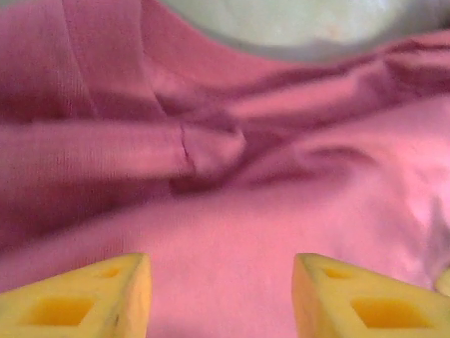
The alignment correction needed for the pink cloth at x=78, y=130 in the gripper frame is 3.9 cm left and 1.9 cm up.
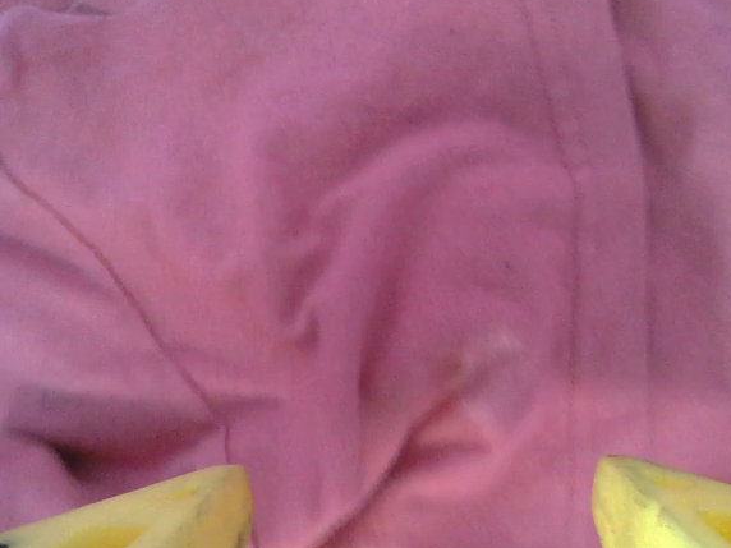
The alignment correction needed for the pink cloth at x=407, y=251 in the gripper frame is 0.3 cm left and 2.0 cm up.
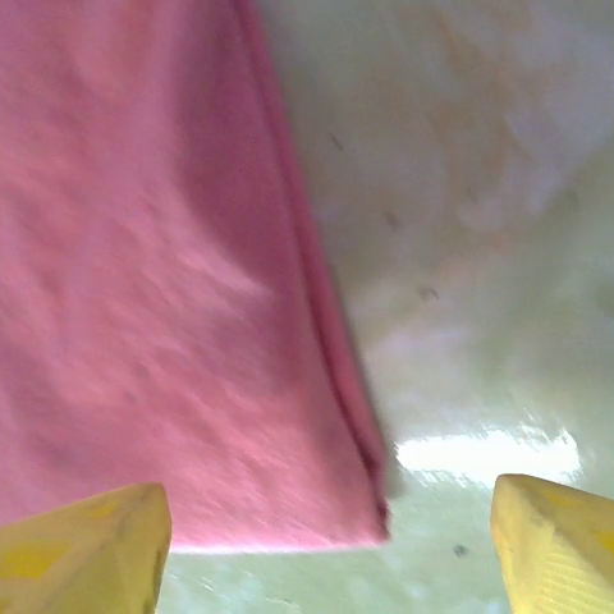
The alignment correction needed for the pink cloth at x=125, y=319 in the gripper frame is 5.6 cm left and 1.1 cm up.
